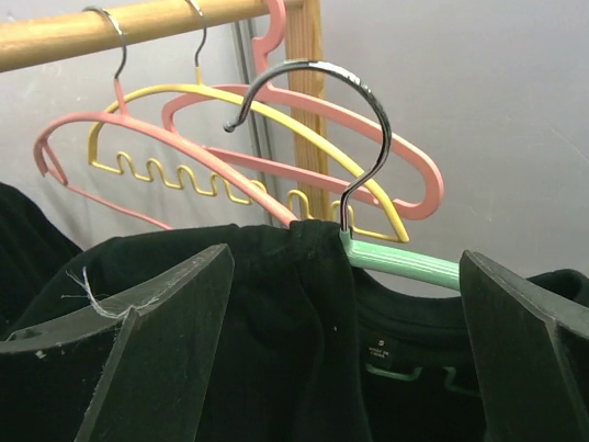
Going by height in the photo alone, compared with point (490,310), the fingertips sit higher.
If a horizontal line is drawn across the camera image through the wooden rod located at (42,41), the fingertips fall below it.
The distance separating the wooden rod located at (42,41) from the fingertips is 27.3 centimeters.
